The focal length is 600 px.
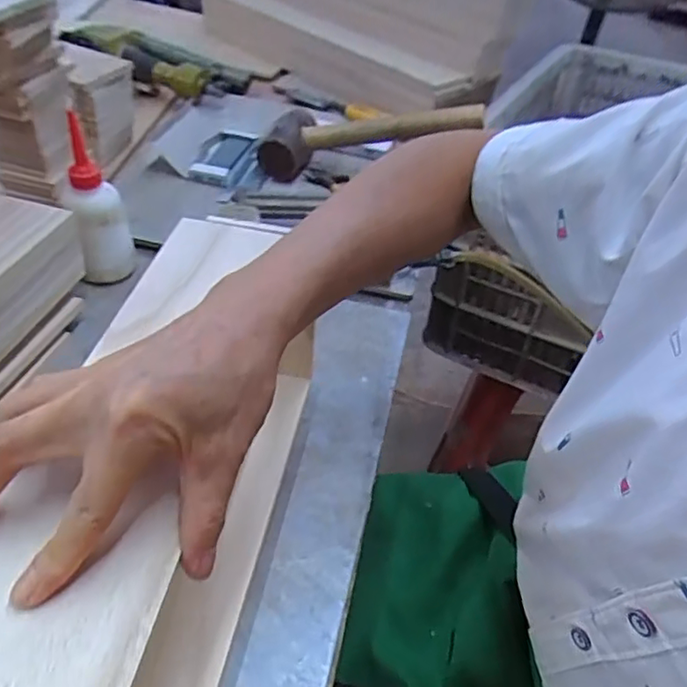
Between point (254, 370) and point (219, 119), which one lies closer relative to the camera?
point (254, 370)

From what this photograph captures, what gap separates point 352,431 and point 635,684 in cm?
28.6

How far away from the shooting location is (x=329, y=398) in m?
0.55

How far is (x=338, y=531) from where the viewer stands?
1.458 feet

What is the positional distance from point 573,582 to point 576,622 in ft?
0.09

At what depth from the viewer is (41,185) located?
693mm

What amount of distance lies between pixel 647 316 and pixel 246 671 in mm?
311

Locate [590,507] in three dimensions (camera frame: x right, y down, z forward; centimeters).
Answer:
(12.1, 8.0, 29.1)

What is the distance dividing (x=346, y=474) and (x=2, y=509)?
0.27 metres

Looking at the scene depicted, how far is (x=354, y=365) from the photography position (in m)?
0.57

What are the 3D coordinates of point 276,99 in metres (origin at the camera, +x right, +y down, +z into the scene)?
(-0.115, -0.416, 1.018)

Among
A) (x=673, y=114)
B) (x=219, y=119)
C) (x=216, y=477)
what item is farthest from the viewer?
(x=219, y=119)

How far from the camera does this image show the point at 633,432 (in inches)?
10.35

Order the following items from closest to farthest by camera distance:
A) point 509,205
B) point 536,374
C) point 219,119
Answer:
point 509,205 → point 536,374 → point 219,119

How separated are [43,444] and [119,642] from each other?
83 mm

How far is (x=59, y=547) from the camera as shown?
0.765 feet

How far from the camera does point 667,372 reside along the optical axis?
254 millimetres

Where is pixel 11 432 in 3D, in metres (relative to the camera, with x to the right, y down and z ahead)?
(-0.132, 0.036, 0.237)

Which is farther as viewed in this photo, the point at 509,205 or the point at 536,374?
the point at 536,374

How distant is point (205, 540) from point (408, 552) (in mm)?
291

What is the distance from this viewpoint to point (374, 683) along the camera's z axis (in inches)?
17.98

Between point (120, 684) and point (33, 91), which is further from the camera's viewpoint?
point (33, 91)

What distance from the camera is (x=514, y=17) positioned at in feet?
2.97
